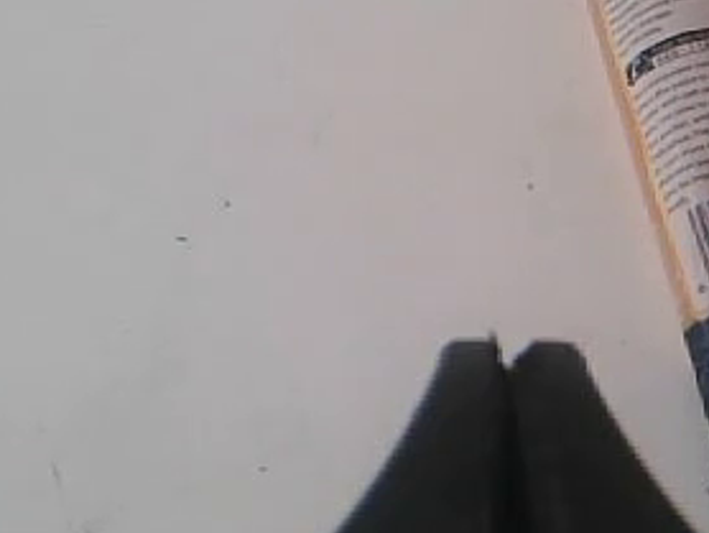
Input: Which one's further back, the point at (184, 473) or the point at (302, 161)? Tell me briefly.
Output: the point at (302, 161)
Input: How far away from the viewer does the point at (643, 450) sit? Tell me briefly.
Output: Roughly 0.27 meters.
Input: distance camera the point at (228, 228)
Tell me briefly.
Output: Looks like 0.33 meters.
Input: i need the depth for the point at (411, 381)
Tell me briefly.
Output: About 0.29 meters from the camera.
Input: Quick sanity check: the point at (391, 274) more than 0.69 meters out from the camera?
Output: No
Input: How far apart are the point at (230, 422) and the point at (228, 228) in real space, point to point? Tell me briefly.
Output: The distance is about 0.06 meters.
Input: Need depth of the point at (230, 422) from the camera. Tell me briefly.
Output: It's roughly 0.29 meters from the lens.
